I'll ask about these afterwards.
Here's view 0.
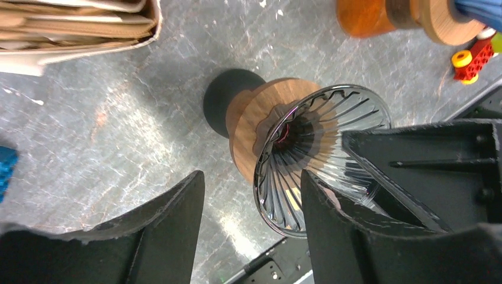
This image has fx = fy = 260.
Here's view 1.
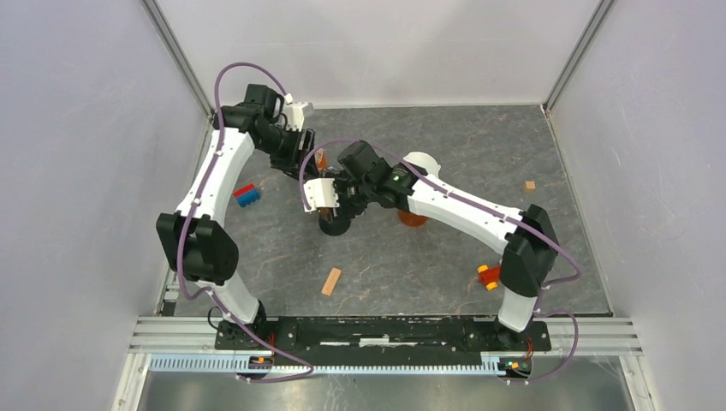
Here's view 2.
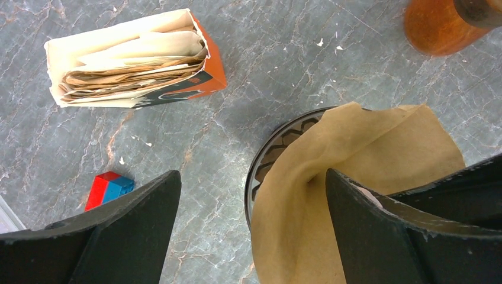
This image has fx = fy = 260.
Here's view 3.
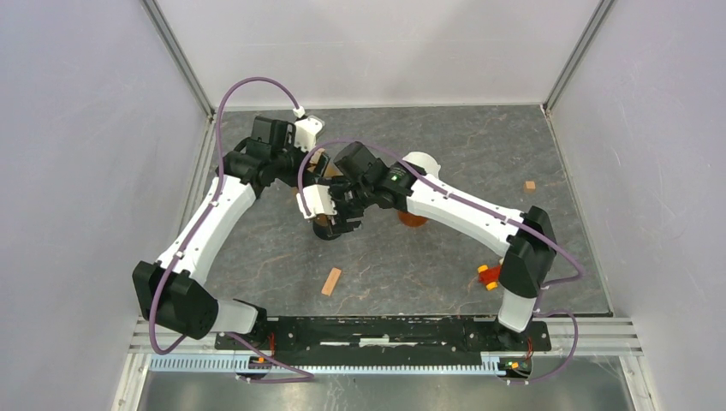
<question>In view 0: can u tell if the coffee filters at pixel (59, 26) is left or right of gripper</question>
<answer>left</answer>
